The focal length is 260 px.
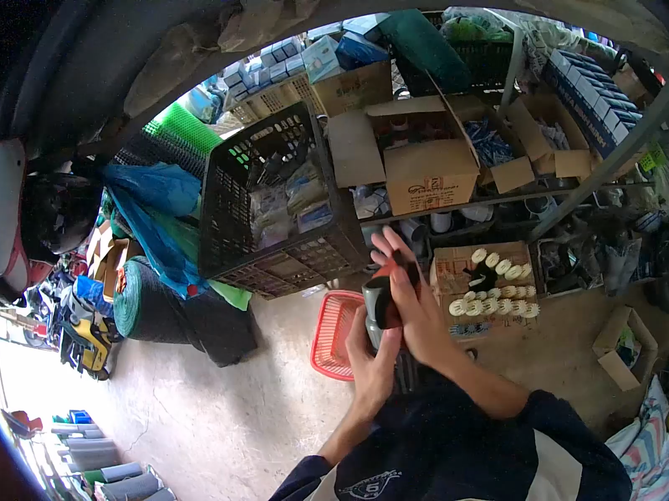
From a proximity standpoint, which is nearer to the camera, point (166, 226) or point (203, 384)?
point (166, 226)

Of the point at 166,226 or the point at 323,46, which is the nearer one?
the point at 166,226

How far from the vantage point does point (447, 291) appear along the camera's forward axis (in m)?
1.037

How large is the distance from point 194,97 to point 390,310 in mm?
1852

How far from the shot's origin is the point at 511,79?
58.8 cm

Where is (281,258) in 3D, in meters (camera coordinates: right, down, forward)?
(-0.112, 0.016, 0.537)

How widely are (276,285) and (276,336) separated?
1013 millimetres

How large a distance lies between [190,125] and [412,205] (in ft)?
4.793

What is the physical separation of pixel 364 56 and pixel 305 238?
1.973 feet

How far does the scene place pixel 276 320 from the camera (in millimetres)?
1605

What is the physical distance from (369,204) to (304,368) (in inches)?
45.18

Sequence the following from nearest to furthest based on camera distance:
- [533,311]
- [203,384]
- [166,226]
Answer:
[166,226]
[533,311]
[203,384]

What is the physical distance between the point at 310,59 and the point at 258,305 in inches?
57.78

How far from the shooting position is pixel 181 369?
1.768m

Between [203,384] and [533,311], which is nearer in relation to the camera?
[533,311]

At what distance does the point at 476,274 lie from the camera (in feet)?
3.406

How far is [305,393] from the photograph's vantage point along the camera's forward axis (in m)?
1.419

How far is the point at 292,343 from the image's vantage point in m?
1.534

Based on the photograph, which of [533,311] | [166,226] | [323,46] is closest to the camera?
[166,226]

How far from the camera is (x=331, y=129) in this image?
0.632 metres

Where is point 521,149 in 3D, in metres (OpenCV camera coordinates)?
(0.551, -0.313, 0.574)

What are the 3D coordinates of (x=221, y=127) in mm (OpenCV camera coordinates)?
(-1137, -1200, 2145)

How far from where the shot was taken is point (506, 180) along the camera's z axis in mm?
578
